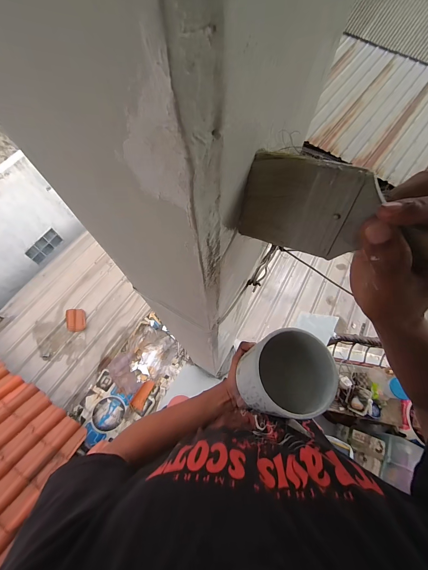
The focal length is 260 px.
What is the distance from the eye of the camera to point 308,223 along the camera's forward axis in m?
0.168

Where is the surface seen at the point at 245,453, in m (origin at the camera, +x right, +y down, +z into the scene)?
(0.039, 0.205, 0.313)

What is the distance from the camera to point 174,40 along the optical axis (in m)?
0.061

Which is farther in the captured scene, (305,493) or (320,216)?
(305,493)

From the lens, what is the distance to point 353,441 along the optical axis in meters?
1.963

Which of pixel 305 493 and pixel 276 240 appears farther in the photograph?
pixel 305 493

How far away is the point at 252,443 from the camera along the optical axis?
34.3cm

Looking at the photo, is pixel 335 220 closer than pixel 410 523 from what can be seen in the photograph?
Yes

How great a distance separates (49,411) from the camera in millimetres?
2213

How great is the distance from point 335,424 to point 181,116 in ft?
8.496

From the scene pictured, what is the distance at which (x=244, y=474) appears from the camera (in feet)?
0.891

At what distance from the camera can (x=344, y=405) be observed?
1.890 m

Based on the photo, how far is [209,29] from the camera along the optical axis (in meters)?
0.067

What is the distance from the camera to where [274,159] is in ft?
0.490

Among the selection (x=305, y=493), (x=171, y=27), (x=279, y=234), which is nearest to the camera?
(x=171, y=27)

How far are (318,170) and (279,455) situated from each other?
1.025ft

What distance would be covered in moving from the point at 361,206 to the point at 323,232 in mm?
25

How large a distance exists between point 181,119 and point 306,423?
0.530m

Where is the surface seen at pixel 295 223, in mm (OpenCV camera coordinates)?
(54, -41, 171)

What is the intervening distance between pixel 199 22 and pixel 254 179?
0.320 ft

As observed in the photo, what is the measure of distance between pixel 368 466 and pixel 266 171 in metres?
2.481

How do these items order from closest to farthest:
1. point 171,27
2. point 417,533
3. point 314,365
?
point 171,27
point 417,533
point 314,365

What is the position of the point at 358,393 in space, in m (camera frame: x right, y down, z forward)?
(1.032, 0.770, 1.834)
